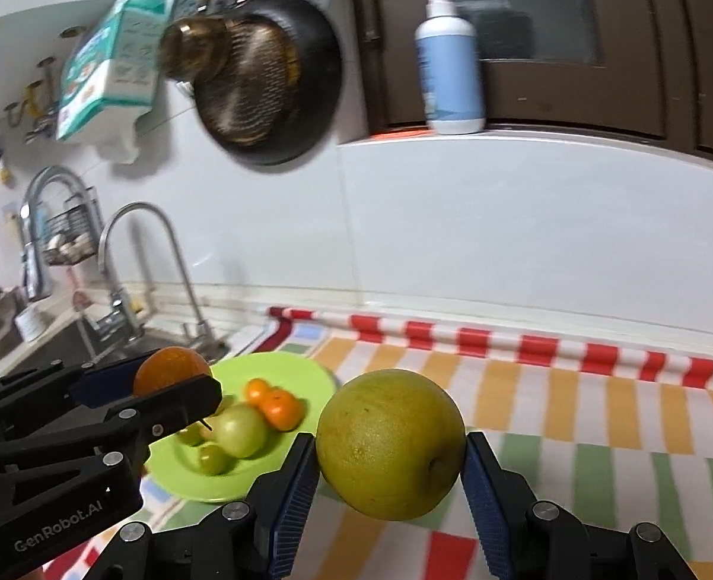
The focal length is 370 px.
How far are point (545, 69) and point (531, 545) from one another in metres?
0.44

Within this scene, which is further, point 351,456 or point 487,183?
point 487,183

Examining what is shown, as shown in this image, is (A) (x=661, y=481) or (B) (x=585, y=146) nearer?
(A) (x=661, y=481)

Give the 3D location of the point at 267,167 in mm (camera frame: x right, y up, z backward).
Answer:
(-118, 163, -453)

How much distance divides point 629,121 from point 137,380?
0.49 m

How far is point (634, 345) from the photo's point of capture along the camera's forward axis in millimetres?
309

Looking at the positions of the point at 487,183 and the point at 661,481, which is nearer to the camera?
the point at 661,481

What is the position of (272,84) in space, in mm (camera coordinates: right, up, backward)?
(-95, 227, -349)

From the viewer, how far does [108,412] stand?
10.6 cm

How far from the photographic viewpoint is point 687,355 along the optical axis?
0.904 feet

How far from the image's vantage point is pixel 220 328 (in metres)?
0.58

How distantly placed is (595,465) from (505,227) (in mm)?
249

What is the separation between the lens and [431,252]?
15.96 inches

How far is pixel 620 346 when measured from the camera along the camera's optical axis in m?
0.32

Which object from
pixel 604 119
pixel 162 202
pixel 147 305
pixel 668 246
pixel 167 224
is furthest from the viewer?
pixel 147 305

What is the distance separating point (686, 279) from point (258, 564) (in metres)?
0.43

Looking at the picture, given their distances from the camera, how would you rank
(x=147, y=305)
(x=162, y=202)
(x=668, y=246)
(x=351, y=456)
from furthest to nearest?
(x=147, y=305) > (x=162, y=202) > (x=668, y=246) > (x=351, y=456)

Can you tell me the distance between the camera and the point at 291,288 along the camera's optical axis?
525 mm

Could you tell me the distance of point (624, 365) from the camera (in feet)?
1.04

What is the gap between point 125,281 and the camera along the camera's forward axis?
30.15 inches

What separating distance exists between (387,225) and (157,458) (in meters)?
0.35

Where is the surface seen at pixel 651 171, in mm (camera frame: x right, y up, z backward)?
(275, 127, -253)

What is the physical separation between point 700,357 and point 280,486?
0.44 meters
